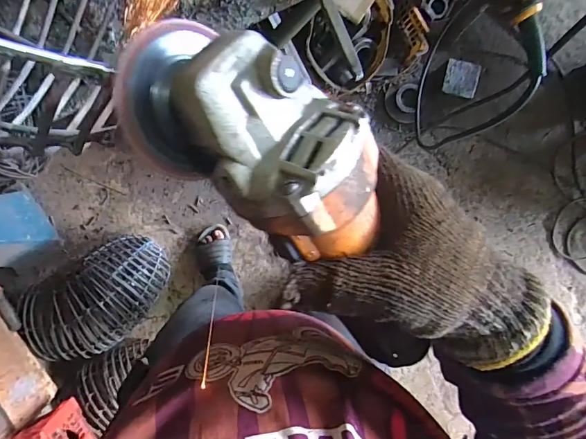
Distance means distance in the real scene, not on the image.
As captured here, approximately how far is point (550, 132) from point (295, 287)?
1.317 m

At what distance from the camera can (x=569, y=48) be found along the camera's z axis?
3.988ft

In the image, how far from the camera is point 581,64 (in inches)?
47.16

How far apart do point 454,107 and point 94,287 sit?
45.15 inches

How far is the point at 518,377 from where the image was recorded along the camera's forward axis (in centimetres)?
22.4

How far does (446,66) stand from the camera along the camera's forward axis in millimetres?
1152

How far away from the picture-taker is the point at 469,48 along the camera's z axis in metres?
1.242

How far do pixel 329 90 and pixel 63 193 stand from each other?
2.850 ft

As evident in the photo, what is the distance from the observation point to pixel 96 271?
1.099m

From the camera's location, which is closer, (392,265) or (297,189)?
(297,189)

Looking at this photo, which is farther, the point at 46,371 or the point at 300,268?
the point at 46,371

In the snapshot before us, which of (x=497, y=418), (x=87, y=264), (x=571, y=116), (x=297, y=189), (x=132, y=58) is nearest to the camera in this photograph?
(x=297, y=189)

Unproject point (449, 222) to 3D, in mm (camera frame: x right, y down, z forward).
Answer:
(84, 2, 215)

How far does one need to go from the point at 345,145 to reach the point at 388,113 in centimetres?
112.2

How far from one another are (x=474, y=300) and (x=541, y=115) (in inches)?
49.76

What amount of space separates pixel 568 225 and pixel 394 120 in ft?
2.092

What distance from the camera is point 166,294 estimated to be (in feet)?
4.054

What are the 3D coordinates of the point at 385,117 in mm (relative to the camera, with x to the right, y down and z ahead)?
(285, -316, 1233)

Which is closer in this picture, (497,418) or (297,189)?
(297,189)

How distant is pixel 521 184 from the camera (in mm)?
1253

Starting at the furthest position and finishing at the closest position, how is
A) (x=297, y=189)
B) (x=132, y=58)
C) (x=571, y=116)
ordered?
(x=571, y=116) → (x=132, y=58) → (x=297, y=189)

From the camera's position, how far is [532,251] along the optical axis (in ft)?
4.155

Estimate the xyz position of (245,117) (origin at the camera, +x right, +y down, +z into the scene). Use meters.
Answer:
(-0.021, -0.046, 0.178)
